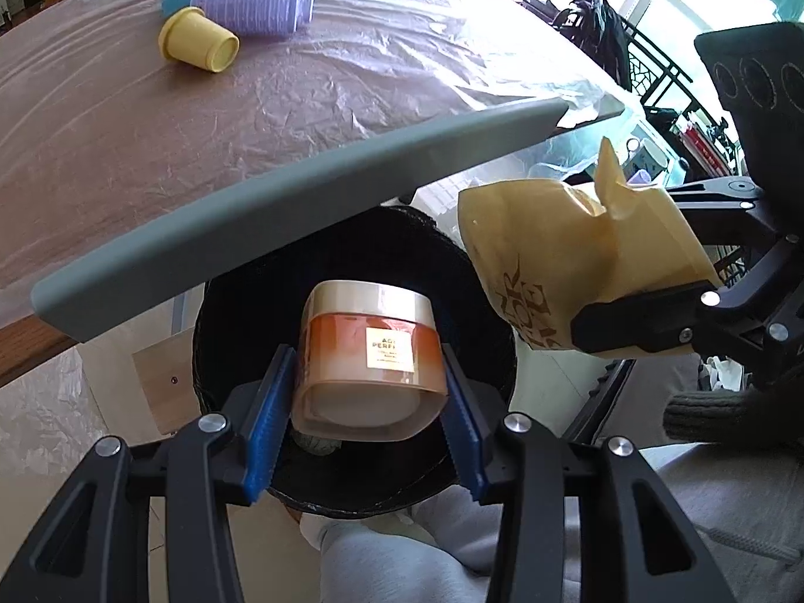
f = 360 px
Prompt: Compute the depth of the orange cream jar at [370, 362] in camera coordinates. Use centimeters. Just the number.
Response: 9.5

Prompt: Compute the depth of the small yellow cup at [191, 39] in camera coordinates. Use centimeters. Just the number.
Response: 15.3

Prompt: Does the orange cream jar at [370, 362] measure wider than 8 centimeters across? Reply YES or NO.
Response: NO

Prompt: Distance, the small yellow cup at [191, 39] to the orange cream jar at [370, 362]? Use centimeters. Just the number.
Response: 19.1

